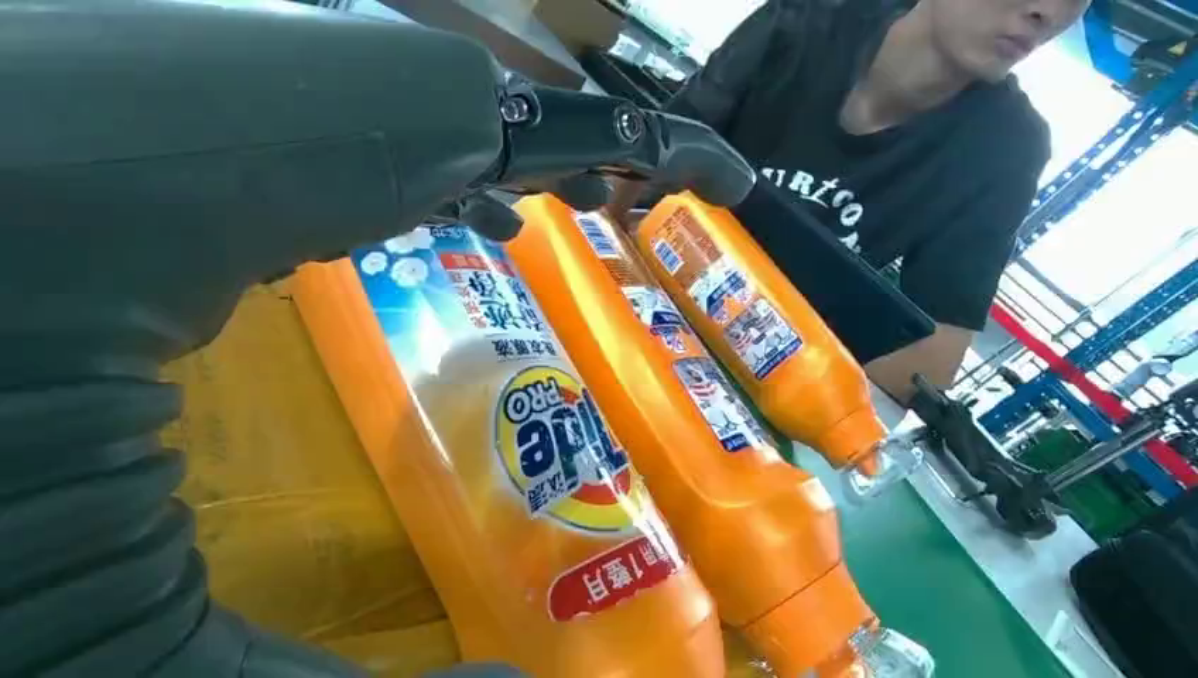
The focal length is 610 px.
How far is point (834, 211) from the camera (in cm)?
79.3
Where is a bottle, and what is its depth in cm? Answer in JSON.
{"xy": [555, 564], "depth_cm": 16.4}
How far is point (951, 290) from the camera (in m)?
0.735
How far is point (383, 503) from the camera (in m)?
0.207
